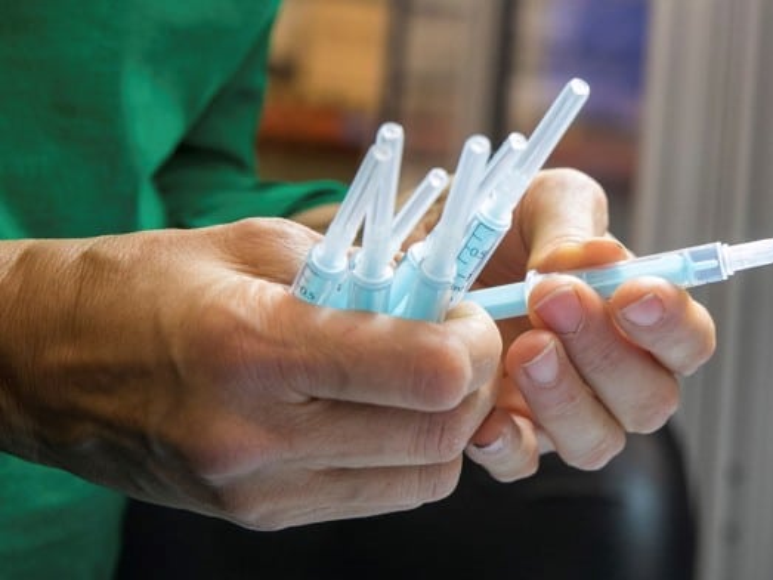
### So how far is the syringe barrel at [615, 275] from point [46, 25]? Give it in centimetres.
Best guess: 21.4 cm.

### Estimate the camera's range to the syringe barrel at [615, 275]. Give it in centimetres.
That's 41.9 cm.

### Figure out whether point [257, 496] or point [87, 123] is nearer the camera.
That's point [257, 496].

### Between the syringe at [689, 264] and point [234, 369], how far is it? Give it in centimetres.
It comes to 13.2 cm.

